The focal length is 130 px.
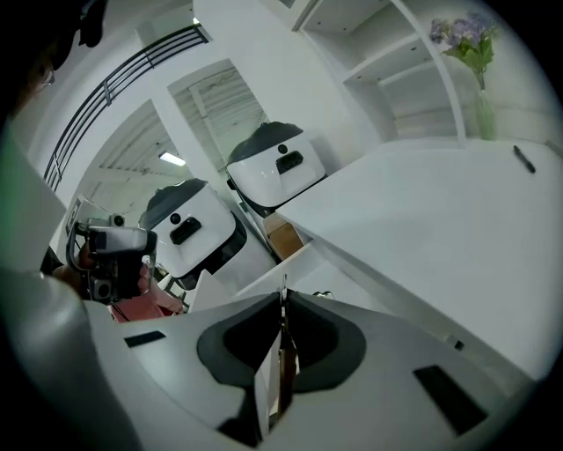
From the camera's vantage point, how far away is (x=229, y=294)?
1.100ft

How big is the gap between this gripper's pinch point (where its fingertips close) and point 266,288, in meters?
0.27

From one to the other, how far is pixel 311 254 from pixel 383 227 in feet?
0.85

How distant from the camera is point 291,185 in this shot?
73.8cm

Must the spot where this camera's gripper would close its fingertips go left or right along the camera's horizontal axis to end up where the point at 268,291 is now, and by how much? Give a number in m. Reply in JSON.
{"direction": "left", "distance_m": 0.033}

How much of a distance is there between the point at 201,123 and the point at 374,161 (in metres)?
3.52

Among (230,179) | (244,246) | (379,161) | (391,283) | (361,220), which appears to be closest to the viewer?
(391,283)

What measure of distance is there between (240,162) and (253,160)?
0.266 ft

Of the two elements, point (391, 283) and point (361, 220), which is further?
point (361, 220)

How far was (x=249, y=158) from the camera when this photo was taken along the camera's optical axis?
25.46 inches

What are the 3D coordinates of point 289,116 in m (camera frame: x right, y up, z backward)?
(0.062, 0.975, -0.954)

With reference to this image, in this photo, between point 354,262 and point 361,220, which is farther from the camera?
point 361,220

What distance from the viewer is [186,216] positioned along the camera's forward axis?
0.61 m

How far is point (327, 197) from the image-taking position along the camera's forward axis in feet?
0.81

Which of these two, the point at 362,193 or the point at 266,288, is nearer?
the point at 362,193

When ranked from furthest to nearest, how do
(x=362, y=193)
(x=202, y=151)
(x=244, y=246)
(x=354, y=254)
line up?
1. (x=202, y=151)
2. (x=244, y=246)
3. (x=362, y=193)
4. (x=354, y=254)

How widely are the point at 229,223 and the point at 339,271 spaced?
0.65 meters

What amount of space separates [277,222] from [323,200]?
0.889 feet

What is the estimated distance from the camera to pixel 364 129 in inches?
13.05

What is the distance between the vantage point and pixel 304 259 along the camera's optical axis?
0.36m

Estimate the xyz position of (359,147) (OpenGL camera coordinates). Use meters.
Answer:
(0.437, 0.461, -0.625)

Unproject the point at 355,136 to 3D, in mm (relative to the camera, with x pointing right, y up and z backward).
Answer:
(409, 512, -600)

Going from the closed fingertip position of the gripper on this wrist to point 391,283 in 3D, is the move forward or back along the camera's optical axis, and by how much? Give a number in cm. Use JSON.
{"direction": "back", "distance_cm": 3.0}

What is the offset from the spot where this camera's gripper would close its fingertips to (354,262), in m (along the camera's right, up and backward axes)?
(0.074, 0.021, -0.008)

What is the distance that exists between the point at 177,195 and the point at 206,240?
0.933ft

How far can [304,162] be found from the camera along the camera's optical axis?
739mm

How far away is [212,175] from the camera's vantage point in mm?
1264
